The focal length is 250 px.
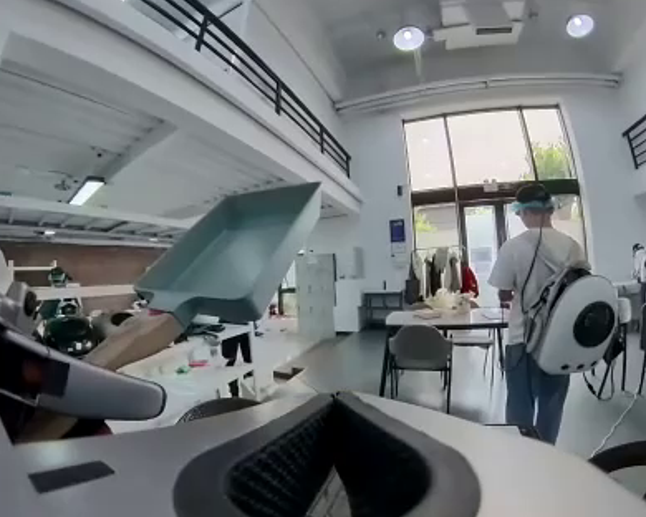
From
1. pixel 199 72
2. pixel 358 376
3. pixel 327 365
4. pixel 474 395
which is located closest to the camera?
pixel 199 72

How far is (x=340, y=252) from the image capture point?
5.167 metres

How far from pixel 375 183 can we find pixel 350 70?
2.739m

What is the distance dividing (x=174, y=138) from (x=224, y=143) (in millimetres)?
462

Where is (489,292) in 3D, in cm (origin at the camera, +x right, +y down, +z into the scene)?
(315.4, 61.9, 417.3)

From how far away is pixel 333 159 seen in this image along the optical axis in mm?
4796

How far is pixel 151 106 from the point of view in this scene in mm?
1468

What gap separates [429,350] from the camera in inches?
64.31

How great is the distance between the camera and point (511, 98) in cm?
385.5

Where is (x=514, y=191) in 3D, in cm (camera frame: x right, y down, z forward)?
(368.3, -135.2, 406.4)

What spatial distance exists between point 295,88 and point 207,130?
2714 mm

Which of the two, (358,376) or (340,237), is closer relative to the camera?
(358,376)

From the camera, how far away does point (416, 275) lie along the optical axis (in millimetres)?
4551

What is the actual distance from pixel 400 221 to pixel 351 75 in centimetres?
362.6

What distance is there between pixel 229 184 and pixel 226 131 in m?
1.924

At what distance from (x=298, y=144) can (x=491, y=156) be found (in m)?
3.987

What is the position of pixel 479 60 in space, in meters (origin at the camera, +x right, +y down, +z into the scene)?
(3.076, -4.050, 3.807)

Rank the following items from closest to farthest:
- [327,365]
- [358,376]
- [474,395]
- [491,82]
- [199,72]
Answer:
1. [199,72]
2. [474,395]
3. [358,376]
4. [327,365]
5. [491,82]

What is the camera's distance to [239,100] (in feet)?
6.370

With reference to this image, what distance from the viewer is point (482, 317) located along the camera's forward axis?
1.837 m

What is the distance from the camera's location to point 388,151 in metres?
5.073

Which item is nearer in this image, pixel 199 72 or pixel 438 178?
pixel 199 72
